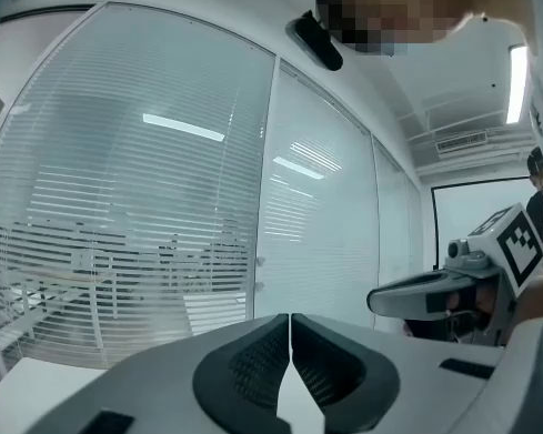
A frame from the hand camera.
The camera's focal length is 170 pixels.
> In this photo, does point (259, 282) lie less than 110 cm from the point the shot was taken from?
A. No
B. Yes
B
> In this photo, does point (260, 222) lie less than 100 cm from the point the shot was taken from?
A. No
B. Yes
B
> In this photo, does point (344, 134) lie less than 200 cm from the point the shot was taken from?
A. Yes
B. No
A
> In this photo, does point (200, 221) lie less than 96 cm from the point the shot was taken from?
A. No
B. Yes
B
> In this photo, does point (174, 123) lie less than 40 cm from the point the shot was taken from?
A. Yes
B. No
B
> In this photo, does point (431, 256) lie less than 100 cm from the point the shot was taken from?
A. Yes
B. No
B
